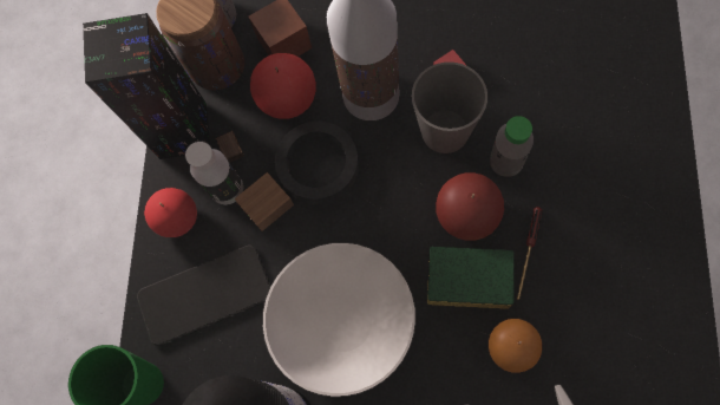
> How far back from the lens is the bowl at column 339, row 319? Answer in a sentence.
The camera is 822 millimetres from the bowl at column 339, row 319.
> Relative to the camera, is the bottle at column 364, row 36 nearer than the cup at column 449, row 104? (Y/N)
Y
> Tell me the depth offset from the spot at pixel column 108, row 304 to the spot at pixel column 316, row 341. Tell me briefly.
Estimated -860 millimetres.
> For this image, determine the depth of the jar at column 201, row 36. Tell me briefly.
Somewhere near 810 millimetres.
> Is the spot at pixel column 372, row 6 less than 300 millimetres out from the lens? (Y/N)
N
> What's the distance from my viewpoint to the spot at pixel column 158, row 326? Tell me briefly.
832 millimetres, roughly.
